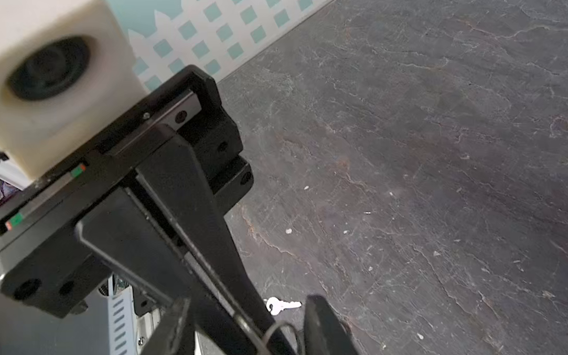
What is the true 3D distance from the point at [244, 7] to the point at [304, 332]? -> 0.684 meters
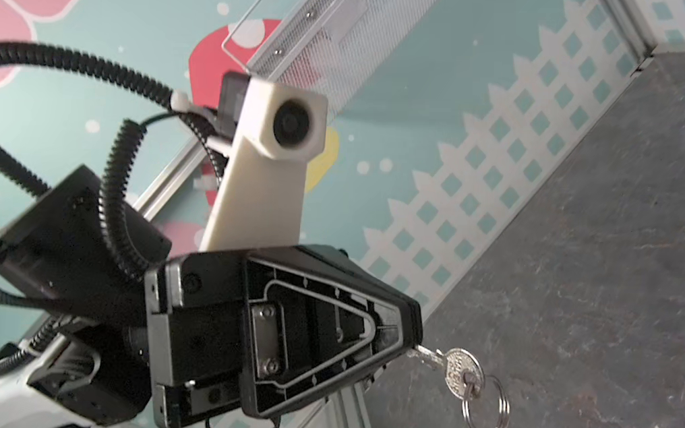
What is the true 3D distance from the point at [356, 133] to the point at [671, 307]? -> 0.479 meters
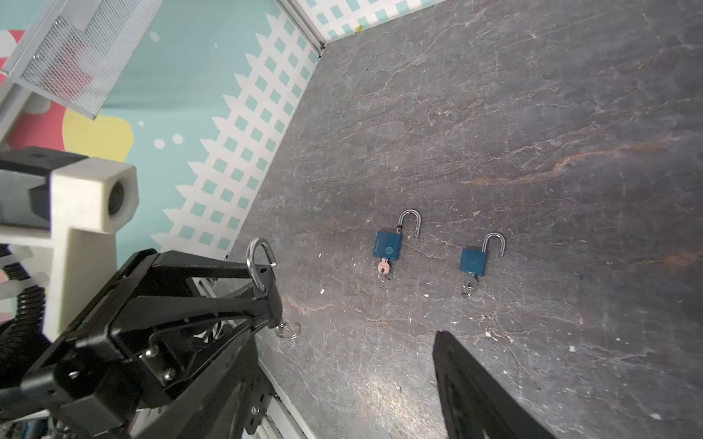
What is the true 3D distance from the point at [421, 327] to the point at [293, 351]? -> 0.221 meters
